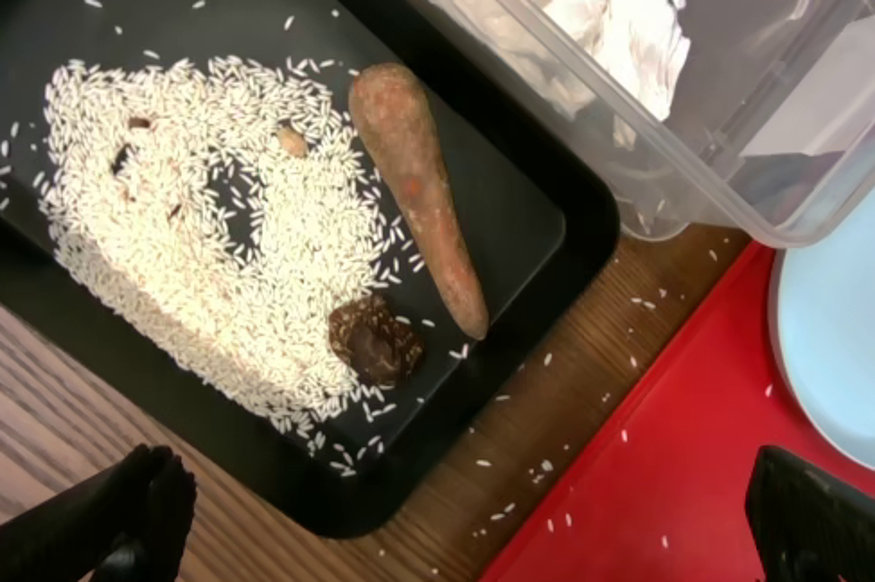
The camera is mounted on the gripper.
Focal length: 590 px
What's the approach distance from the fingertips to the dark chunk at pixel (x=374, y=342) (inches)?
about 5.4 inches

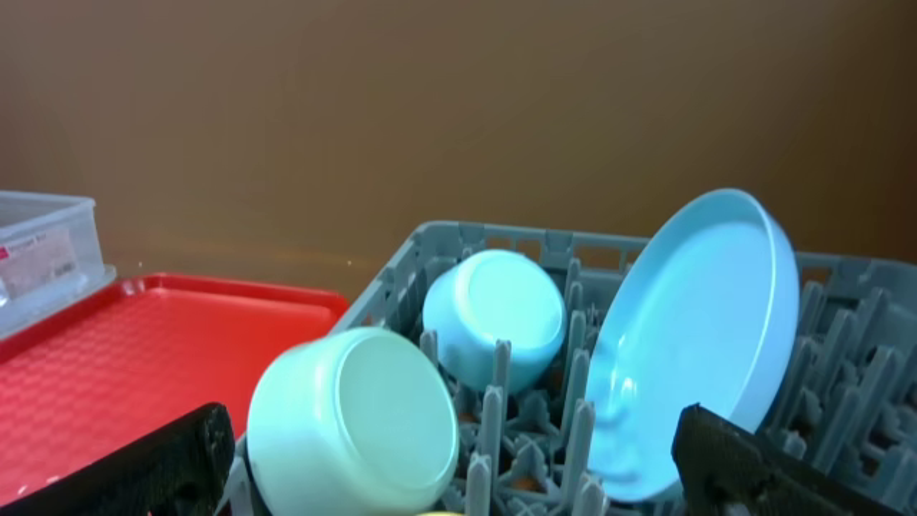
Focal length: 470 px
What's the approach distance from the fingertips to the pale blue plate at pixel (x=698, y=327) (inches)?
about 7.3 inches

